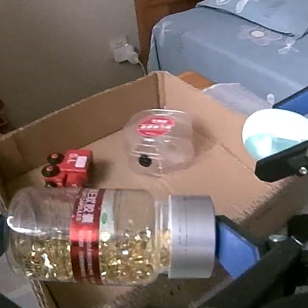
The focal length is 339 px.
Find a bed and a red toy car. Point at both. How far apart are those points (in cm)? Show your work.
Bed: at (244, 46), depth ≈ 89.2 cm
Red toy car: at (67, 167), depth ≈ 35.9 cm
Difference in the image plane ≈ 52.2 cm
Depth difference = 89.2 − 35.9 = 53.3 cm
Distance = √(difference in the image plane² + depth difference²) = √(52.2² + 53.3²) = 74.6 cm
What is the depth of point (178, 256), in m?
0.12
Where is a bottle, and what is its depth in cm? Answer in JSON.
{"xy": [108, 235], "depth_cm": 12.4}
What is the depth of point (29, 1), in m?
1.12
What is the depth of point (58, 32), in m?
1.23
